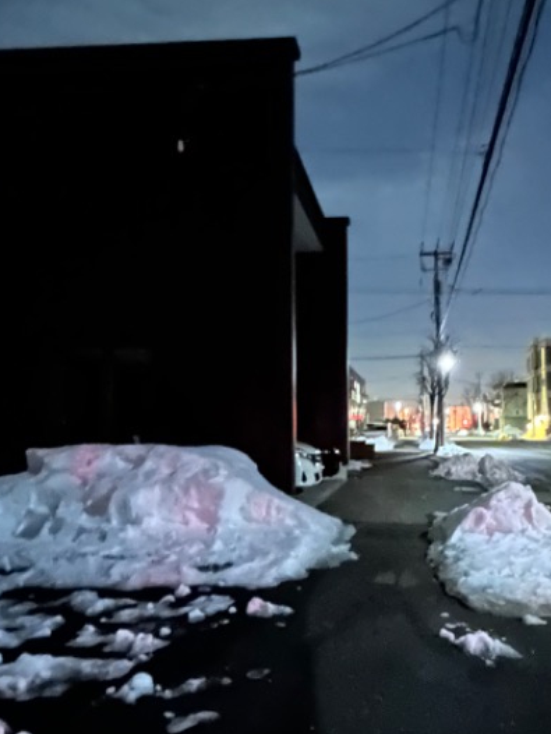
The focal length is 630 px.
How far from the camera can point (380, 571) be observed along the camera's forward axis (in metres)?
7.29

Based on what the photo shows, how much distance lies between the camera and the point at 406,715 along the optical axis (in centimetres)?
363

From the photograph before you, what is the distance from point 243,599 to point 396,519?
18.1 feet

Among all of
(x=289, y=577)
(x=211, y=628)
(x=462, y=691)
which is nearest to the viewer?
(x=462, y=691)

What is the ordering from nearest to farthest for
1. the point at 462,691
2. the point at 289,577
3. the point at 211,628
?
the point at 462,691 → the point at 211,628 → the point at 289,577

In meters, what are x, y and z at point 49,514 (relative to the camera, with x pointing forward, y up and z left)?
(9.39, -2.10, 3.04)

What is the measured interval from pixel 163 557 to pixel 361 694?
4.34 metres

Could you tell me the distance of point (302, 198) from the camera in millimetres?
16776

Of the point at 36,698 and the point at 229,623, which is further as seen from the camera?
the point at 229,623

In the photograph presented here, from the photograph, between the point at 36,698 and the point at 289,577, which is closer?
the point at 36,698

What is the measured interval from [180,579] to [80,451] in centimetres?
425

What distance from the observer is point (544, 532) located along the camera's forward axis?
779 cm

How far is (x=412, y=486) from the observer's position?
17.2 metres

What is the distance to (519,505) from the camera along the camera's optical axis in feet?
27.5

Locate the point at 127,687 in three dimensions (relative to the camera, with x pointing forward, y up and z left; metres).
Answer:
(4.20, -2.09, 0.92)

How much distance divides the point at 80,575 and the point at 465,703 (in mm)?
4837

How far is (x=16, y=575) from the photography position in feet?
24.5

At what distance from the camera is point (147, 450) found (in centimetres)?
1045

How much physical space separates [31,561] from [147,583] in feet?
6.19

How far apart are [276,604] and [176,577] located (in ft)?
4.76

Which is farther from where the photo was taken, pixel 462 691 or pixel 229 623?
pixel 229 623

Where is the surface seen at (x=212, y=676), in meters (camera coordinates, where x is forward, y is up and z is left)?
(4.40, -2.16, 0.40)

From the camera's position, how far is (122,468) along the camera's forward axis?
1007 centimetres
